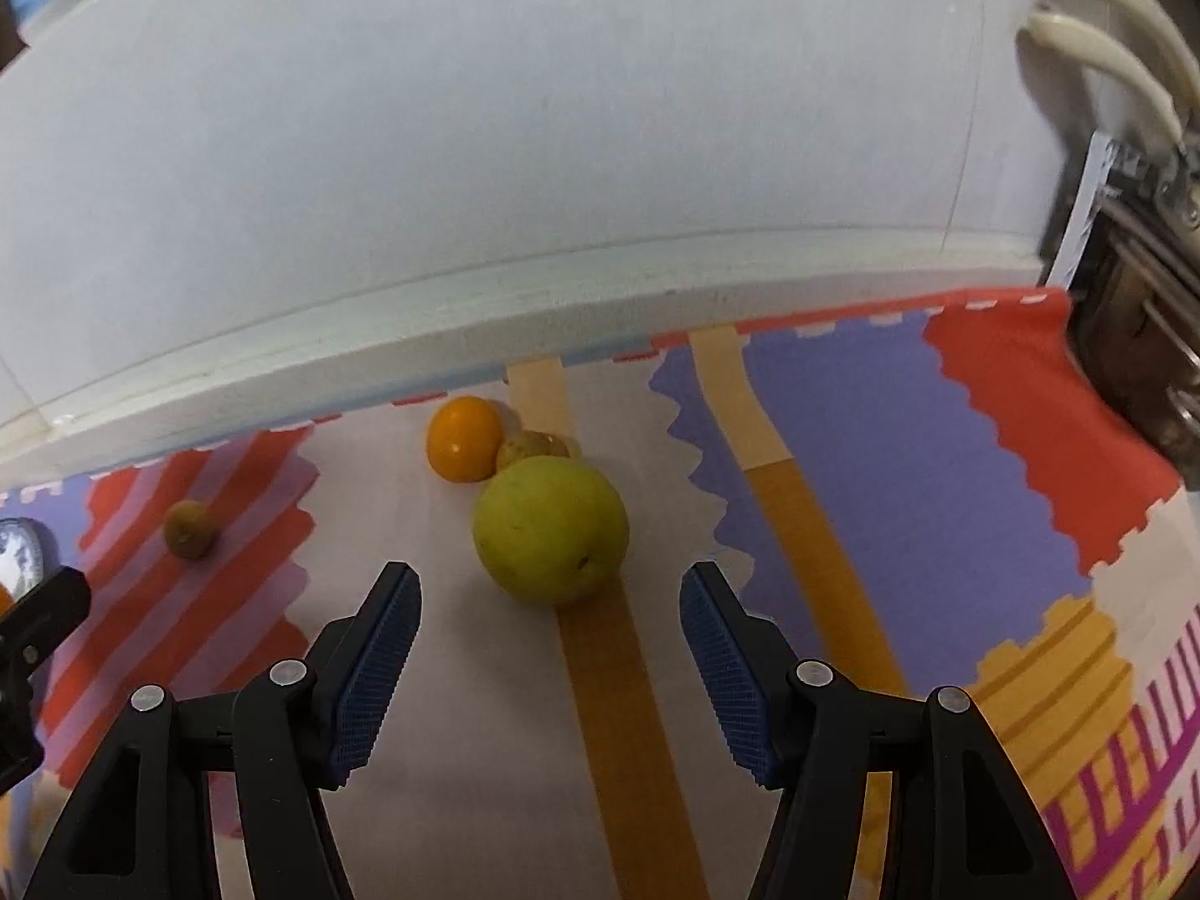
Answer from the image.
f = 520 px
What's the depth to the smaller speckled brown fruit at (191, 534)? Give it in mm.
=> 188
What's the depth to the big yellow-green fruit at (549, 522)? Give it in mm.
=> 151
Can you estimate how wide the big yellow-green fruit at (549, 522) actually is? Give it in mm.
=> 48
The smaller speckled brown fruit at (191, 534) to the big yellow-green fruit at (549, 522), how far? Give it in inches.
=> 6.5
